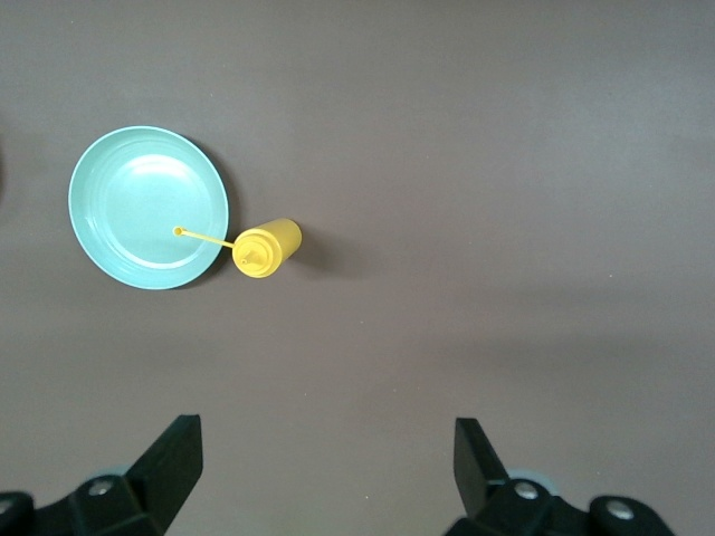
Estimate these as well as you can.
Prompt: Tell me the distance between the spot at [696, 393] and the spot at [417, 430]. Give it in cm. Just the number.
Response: 37.5

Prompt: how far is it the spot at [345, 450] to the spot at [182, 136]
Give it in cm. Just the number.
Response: 47.0

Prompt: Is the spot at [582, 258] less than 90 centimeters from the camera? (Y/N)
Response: Y

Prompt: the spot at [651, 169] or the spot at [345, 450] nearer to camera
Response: spot at [651, 169]

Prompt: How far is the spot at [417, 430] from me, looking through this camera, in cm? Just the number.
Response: 59.7

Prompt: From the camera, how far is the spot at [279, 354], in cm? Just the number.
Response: 58.3

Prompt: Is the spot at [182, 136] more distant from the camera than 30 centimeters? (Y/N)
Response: Y

